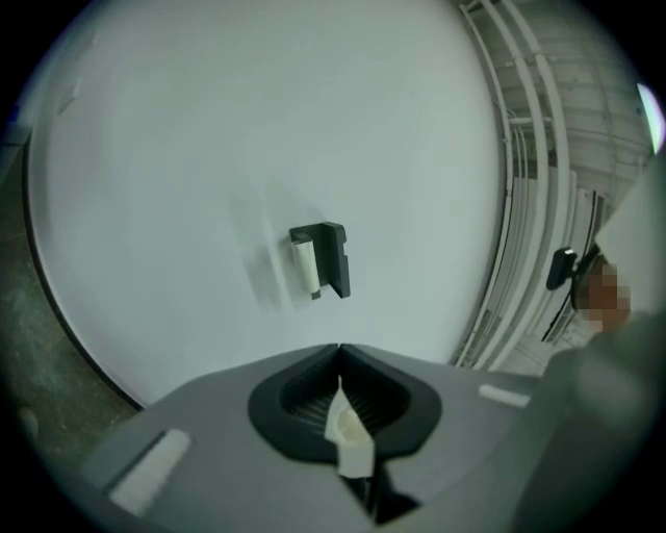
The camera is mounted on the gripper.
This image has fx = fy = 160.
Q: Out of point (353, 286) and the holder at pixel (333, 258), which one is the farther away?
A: Point (353, 286).
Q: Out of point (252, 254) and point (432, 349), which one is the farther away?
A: Point (432, 349).
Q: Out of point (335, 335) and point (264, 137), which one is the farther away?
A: Point (335, 335).
